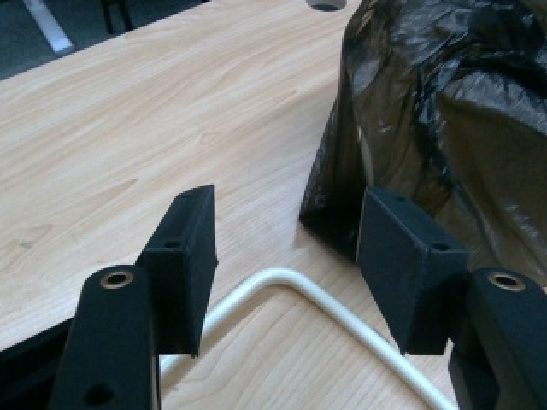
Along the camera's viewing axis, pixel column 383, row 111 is 0.173 m out.
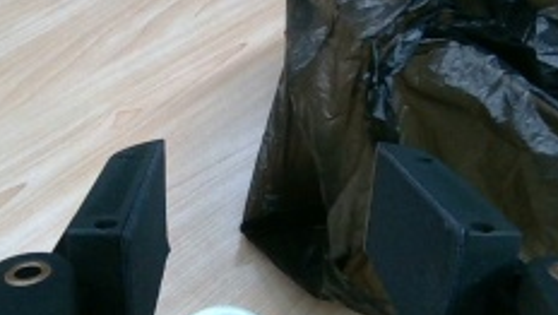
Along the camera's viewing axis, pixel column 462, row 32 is 0.166 m out.
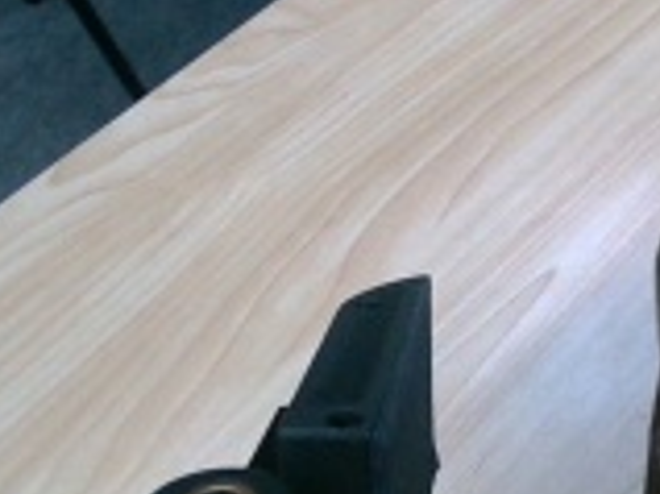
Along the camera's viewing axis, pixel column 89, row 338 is 0.341 m out.
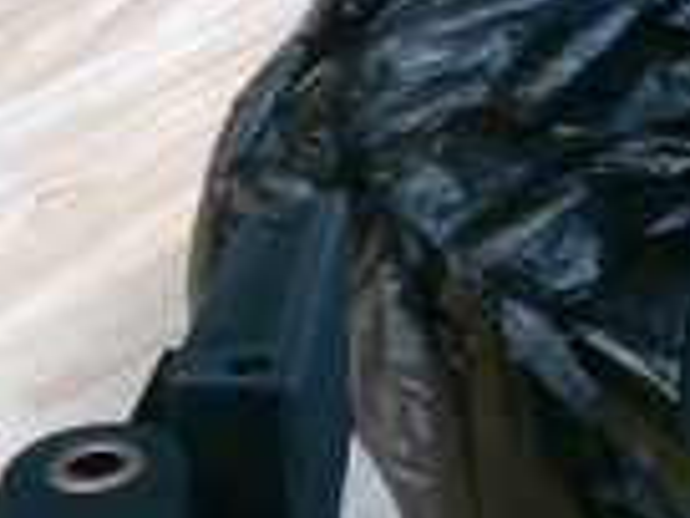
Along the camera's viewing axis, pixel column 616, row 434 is 0.109 m out.
